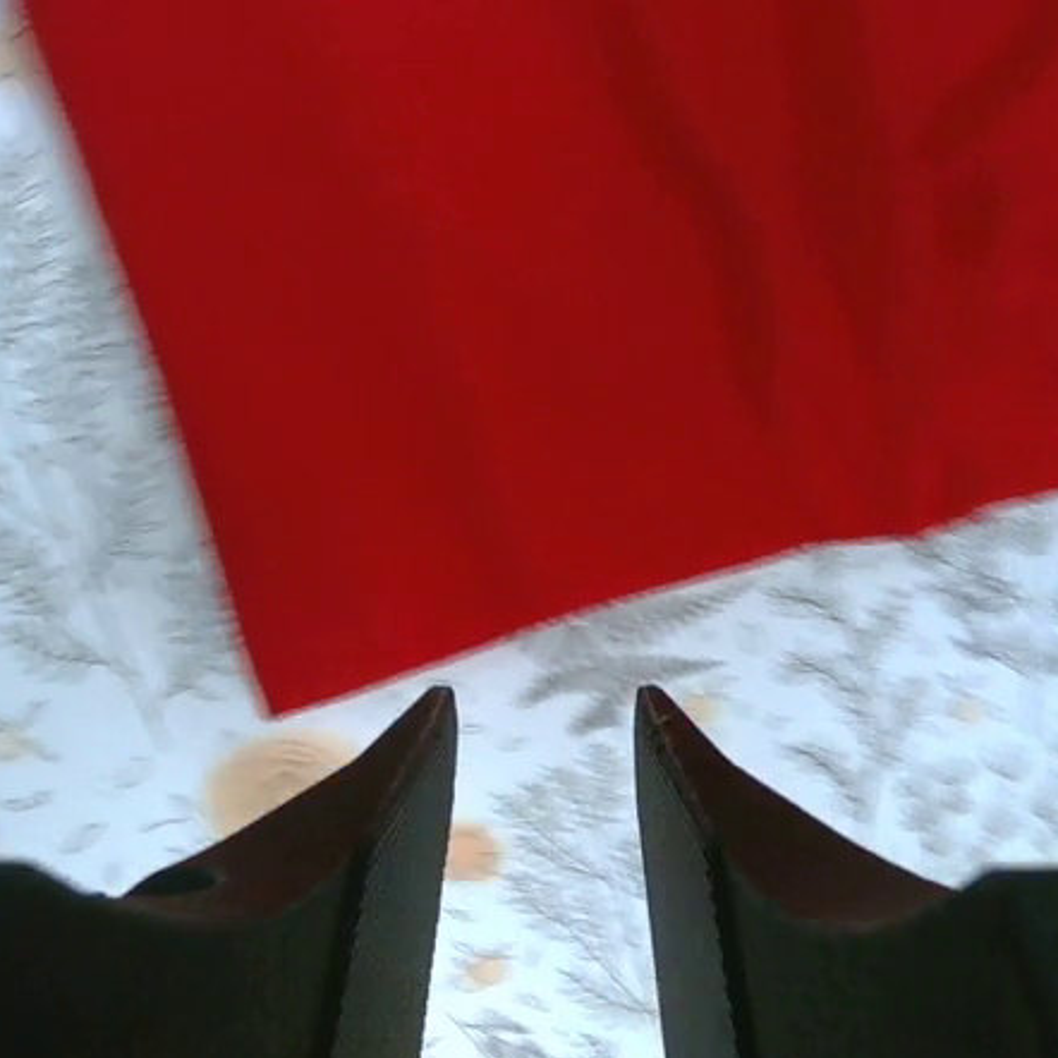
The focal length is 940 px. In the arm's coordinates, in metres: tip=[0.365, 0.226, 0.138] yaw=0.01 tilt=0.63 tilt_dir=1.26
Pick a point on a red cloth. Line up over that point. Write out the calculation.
Red cloth: at (554, 309)
Spot straight below the gripper: (456, 550)
Offset right in the image: about 0.026 m
Offset up in the image: about 0.061 m
Image right, in the arm's axes = (cos(yaw), sin(yaw)) = (cos(0.01), sin(0.01)) = (1.000, 0.010)
Image up, in the arm's axes = (-sin(yaw), cos(yaw)) = (-0.010, 1.000)
Move = offset right * image right + offset up * image up = 0.026 * (1.000, 0.010) + 0.061 * (-0.010, 1.000) = (0.025, 0.061) m
New position = tip + move = (0.365, 0.226) + (0.025, 0.061) = (0.390, 0.287) m
Distance to move = sqrt(0.025^2 + 0.061^2) = 0.066 m
Lined up before the move (within 0.02 m)? 0.066 >= 0.02, so no
